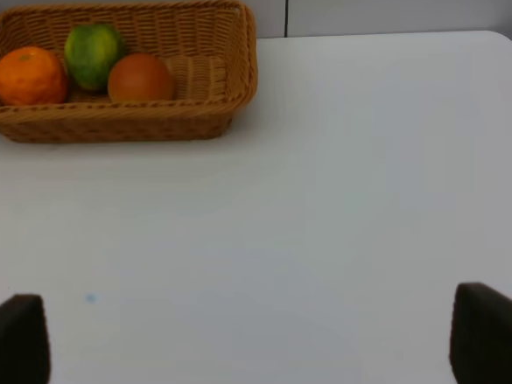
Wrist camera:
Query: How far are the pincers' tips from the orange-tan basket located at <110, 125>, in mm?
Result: 412 mm, roughly.
